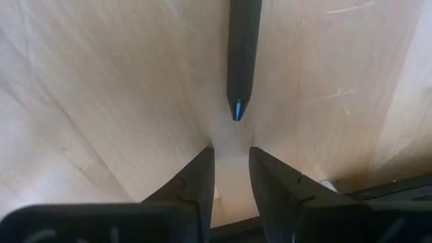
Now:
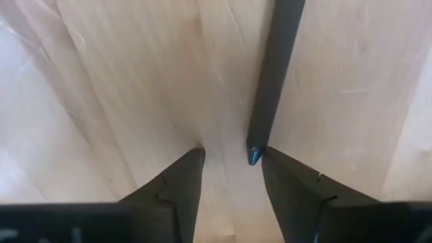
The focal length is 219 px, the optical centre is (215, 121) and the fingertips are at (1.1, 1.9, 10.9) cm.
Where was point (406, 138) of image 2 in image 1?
[409, 69]
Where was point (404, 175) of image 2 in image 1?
[405, 118]
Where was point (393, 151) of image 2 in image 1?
[394, 86]
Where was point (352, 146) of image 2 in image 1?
[344, 85]
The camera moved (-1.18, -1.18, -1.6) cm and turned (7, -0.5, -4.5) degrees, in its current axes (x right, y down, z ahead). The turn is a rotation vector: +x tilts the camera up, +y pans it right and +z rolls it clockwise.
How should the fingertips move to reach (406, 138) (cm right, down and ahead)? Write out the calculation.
Match in image 1: (409, 69)
Lens distortion: small
Without the rotation = (409, 69) rotated by (-7, 0.5, 4.5) degrees = (412, 111)
Parallax in y = 111 - 138 = -27 px
Pixels from centre = 111 - 121 = -10 px
Depth = (focal length * move down - pixels from centre * move ahead) / parallax = (219 * (-1.18) - (-10) * (-1.6)) / (-27) = (-258.42 - 16) / (-27) = -274.42 / (-27) = 10.2 cm
Right of the camera ~ 9.1 cm
Down from the camera ~ 0.8 cm
From the fingertips = (right, down, depth) - fingertips = (9.1, 0.8, 10.2) - (1.1, 1.9, 10.9) = (8.0, -1.1, -0.7) cm
Would the fingertips close on that exact spot? no
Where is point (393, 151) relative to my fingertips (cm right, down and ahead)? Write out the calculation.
Match in image 1: (394, 86)
Lens distortion: small
Without the rotation = (394, 86) rotated by (-7, 0.5, 4.5) degrees = (397, 127)
Parallax in y = 127 - 151 = -24 px
Pixels from centre = 127 - 121 = 6 px
Depth = (focal length * move down - pixels from centre * move ahead) / parallax = (219 * (-1.18) - 6 * (-1.6)) / (-24) = (-258.42 - (-9.6)) / (-24) = -248.82 / (-24) = 10.4 cm
Right of the camera = (x - centre x) * depth / focal length = (393 - 215) * 10.4 / 219 = 8.5 cm
Down from the camera = (y - centre y) * depth / focal length = (151 - 121) * 10.4 / 219 = 1.4 cm
From the fingertips = (right, down, depth) - fingertips = (8.5, 1.4, 10.4) - (1.1, 1.9, 10.9) = (7.4, -0.5, -0.5) cm
Would the fingertips close on that exact spot? no
